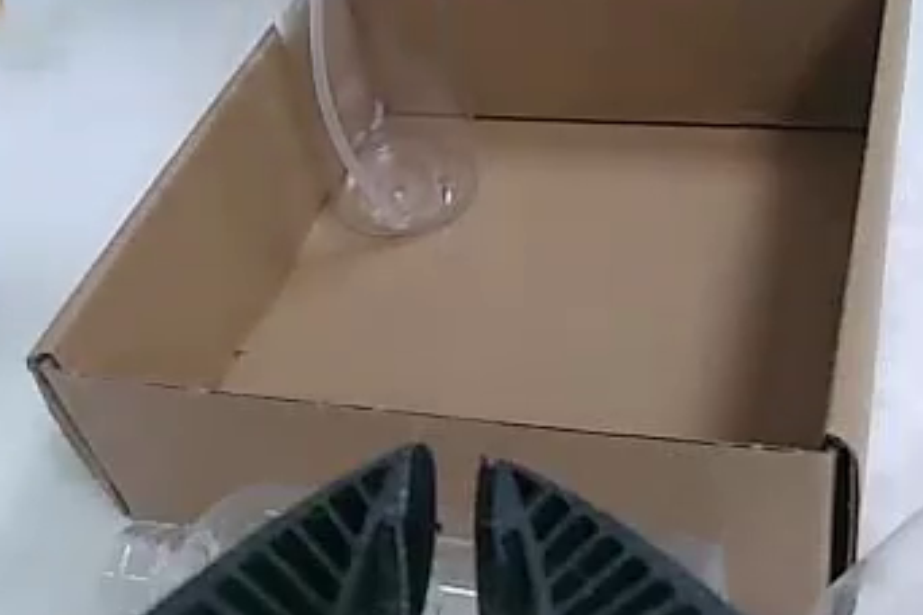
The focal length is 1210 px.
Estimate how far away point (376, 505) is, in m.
0.126
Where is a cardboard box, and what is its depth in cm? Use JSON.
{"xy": [638, 322], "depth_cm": 30.9}
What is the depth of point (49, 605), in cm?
26.8
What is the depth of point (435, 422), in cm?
21.8
